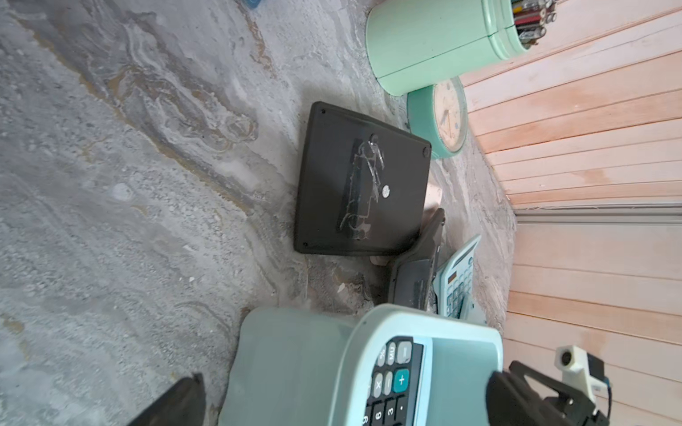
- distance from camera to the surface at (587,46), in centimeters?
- 43.9 centimeters
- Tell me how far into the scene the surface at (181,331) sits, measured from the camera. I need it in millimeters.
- 213 millimeters
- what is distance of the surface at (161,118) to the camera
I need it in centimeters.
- 20.5 centimeters
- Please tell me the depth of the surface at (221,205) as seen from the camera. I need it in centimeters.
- 23.3 centimeters
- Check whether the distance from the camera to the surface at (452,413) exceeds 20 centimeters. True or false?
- true
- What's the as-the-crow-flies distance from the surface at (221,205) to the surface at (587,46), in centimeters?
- 55.1 centimeters
